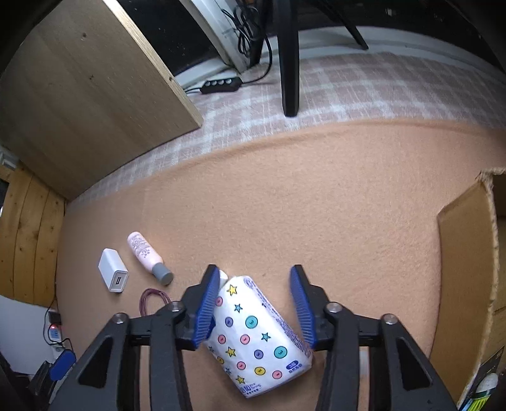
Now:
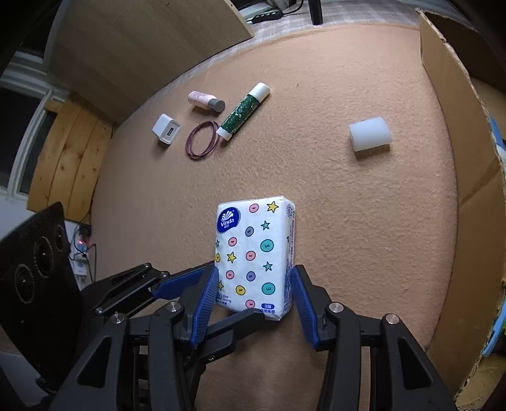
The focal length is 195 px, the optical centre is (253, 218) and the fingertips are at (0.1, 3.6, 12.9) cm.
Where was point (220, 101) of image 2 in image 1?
[167, 273]
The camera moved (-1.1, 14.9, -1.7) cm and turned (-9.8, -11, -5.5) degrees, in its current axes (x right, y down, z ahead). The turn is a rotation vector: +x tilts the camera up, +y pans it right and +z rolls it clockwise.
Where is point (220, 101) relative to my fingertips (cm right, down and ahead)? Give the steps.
Same point in image 1: (167, 273)
Lens distortion: too large to triangulate
Depth ~ 19.2 cm
Right of the camera ~ -3.7 cm
Down from the camera ~ -13.5 cm
Offset = (right, down, depth) - fingertips = (-3.7, -13.5, 19.2) - (0.1, 3.6, 12.9) = (-3.8, -17.1, 6.3) cm
Would closing now pinch that exact spot? no
